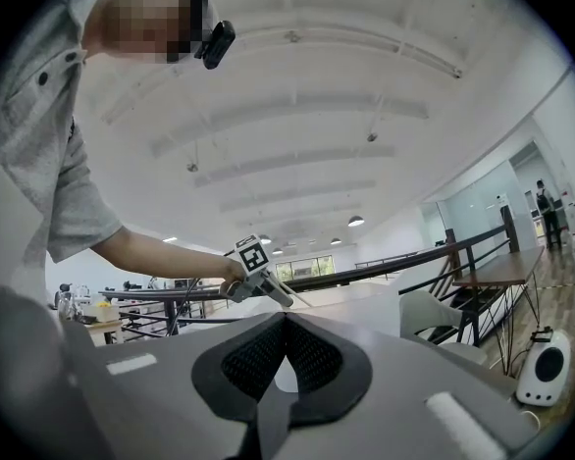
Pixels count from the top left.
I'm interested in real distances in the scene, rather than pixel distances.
The distance separating point x=389, y=120 and point x=271, y=166 is roughly 2.90 metres.
Point x=245, y=127 is at a depth of 2.47 metres.
Looking at point x=242, y=105 and point x=339, y=157, what sits nearer the lens is point x=242, y=105.
In terms of distance to the camera, between point x=218, y=168 and point x=389, y=120 the larger belongs to point x=218, y=168.
Point x=218, y=168 and point x=242, y=105 sit about 1.68 metres from each other.
Looking through the camera, point x=409, y=142 is about 2.91 metres away.
The image puts point x=271, y=166 at a depth of 3.59 metres.
The actual distance between point x=339, y=157 and point x=409, y=142 is close to 1.95 metres.
